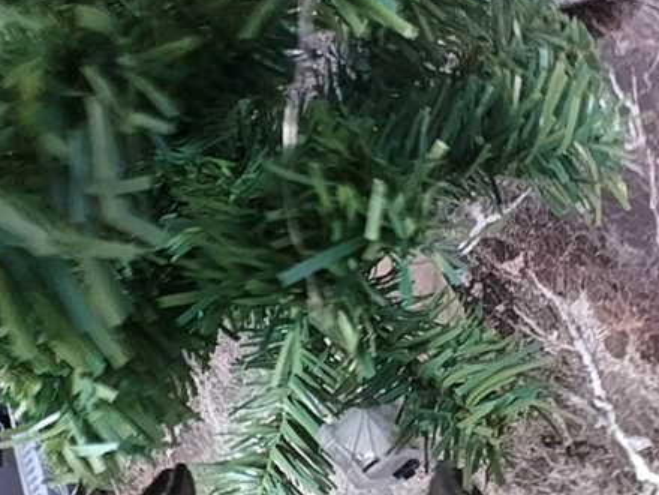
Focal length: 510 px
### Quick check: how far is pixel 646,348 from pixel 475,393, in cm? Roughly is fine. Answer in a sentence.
Pixel 475,393 lies at a distance from pixel 646,348 of about 22 centimeters.

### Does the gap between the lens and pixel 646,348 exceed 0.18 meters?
yes

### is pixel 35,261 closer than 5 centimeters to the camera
no

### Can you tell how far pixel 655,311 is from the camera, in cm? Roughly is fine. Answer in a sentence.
Pixel 655,311 has a depth from the camera of 26 centimeters.

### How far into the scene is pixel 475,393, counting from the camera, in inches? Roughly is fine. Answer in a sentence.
Pixel 475,393 sits 4 inches from the camera.

